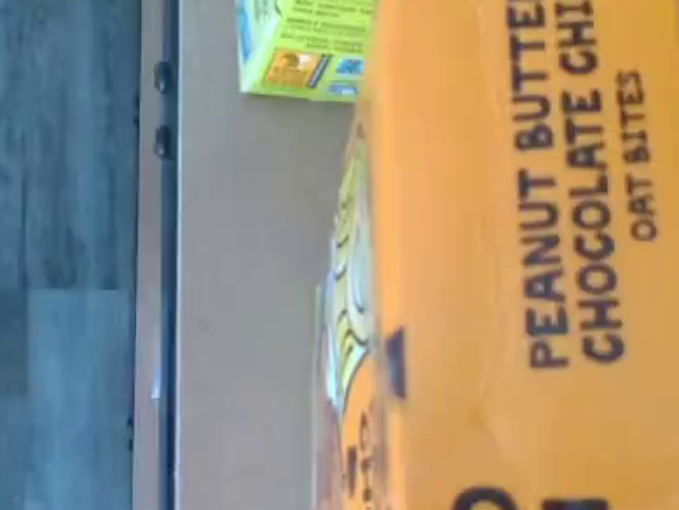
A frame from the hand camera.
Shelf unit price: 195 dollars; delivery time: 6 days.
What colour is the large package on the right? Orange
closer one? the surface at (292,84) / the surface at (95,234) The surface at (292,84)
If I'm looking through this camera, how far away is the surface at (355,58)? About 0.259 m
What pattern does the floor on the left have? Wood-grain planks
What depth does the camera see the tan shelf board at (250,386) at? About 0.258 m
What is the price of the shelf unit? 195 dollars
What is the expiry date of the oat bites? Can't tell from the photo
